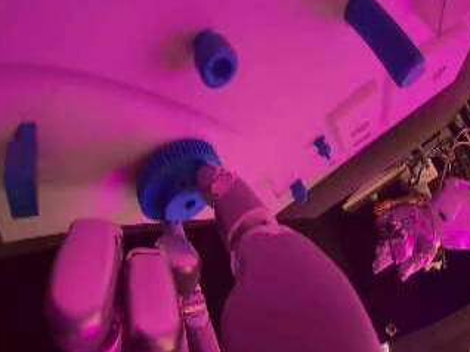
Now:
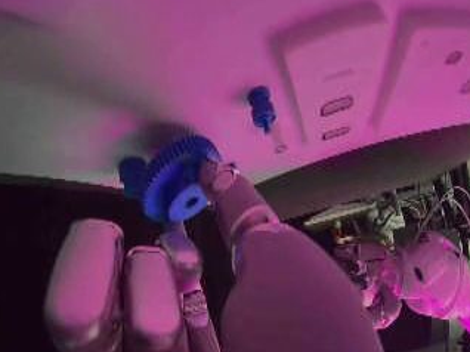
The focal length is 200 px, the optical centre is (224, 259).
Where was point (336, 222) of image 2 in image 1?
[373, 195]
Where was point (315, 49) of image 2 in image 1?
[348, 114]
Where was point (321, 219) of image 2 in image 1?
[359, 197]
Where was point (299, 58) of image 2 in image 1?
[341, 120]
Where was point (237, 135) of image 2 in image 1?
[305, 162]
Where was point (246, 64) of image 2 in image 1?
[315, 130]
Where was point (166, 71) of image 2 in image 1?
[280, 145]
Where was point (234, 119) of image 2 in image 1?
[305, 155]
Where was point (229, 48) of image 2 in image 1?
[310, 127]
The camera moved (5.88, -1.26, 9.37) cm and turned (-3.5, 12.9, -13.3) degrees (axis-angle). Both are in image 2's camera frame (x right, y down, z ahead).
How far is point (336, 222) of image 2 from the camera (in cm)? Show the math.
Match in image 1: (373, 195)
Lens distortion: too large to triangulate
Depth by eye ≈ 154.2 cm
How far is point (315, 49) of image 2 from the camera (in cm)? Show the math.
Match in image 1: (348, 114)
Lens distortion: too large to triangulate
Depth by eye ≈ 6.6 cm
